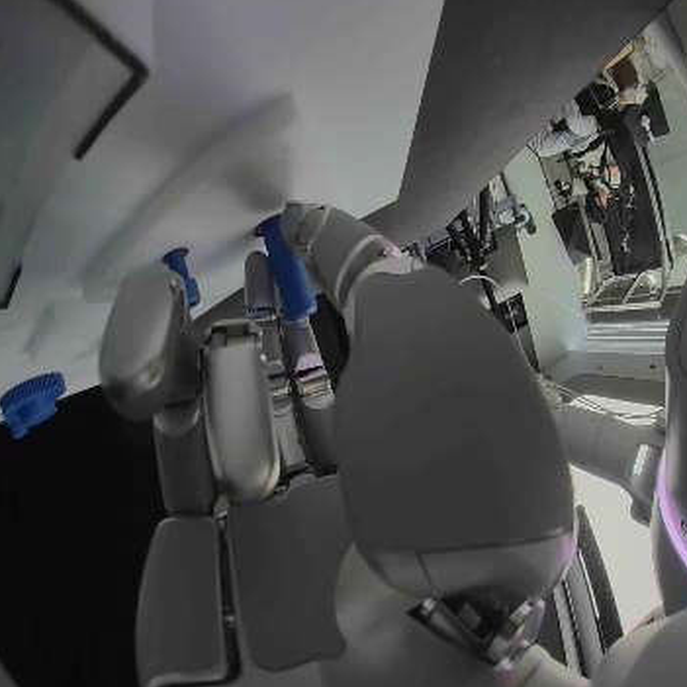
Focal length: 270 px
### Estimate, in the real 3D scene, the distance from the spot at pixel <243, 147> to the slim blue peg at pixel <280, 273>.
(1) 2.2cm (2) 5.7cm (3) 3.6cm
(2)

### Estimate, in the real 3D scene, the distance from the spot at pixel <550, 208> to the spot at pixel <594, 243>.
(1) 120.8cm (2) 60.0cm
(2)

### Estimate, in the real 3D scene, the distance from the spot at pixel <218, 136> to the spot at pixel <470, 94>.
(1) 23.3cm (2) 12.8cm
(2)

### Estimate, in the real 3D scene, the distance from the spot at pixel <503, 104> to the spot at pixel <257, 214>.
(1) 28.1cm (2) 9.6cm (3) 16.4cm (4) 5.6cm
(3)

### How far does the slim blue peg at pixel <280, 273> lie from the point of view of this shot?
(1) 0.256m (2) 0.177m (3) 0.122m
(3)

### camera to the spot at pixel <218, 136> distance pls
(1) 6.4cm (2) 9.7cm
(1)

